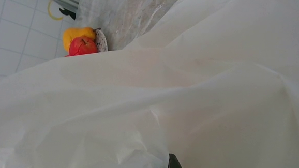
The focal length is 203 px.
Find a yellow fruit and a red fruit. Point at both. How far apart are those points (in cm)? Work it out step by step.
Yellow fruit: pixel (79, 33), depth ≈ 47.5 cm
Red fruit: pixel (83, 46), depth ≈ 44.5 cm
Offset across the image ≈ 4.2 cm
Depth offset = 47.5 - 44.5 = 3.0 cm
Distance = √(offset across the image² + depth offset²) = √(4.2² + 3.0²) = 5.2 cm
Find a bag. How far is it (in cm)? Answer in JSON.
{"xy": [211, 97], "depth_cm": 18.7}
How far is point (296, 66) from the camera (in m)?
0.17
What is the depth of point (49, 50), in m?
0.72
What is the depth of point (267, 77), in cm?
17.4
